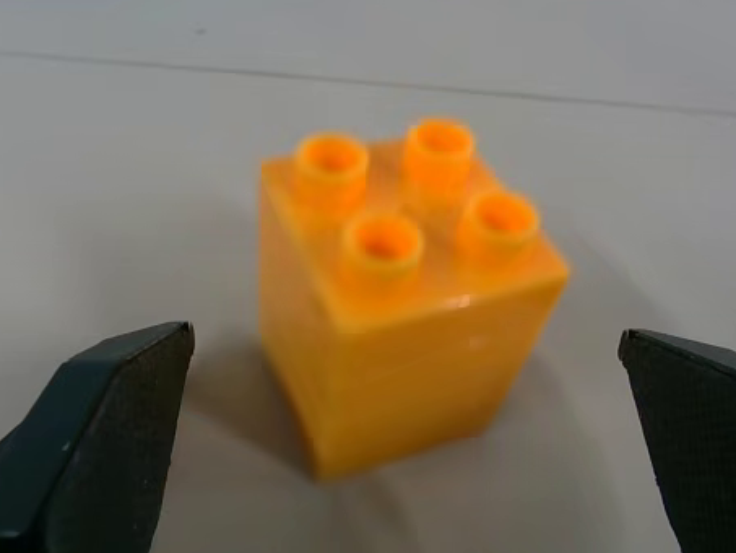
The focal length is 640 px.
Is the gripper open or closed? It is open.
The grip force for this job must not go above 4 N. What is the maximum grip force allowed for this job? The maximum grip force allowed is 4 N.
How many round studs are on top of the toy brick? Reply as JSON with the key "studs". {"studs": 4}
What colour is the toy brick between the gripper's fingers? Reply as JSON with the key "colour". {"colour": "orange"}
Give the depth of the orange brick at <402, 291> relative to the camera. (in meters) 0.086 m.
